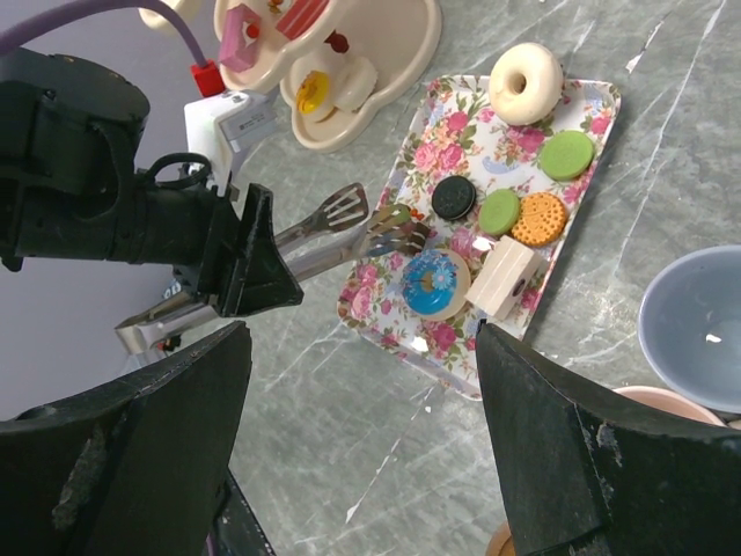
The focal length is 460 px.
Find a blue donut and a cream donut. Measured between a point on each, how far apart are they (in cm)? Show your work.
Blue donut: pixel (431, 280), depth ≈ 42.5 cm
Cream donut: pixel (526, 81), depth ≈ 40.7 cm
Difference across the image ≈ 19.8 cm
Depth difference = 42.5 - 40.7 = 1.8 cm
Distance = √(difference across the image² + depth difference²) = √(19.8² + 1.8²) = 19.9 cm
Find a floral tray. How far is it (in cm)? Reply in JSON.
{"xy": [456, 138], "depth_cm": 48.4}
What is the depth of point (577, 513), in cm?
7.2
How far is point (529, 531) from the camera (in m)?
0.096
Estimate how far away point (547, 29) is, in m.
0.449
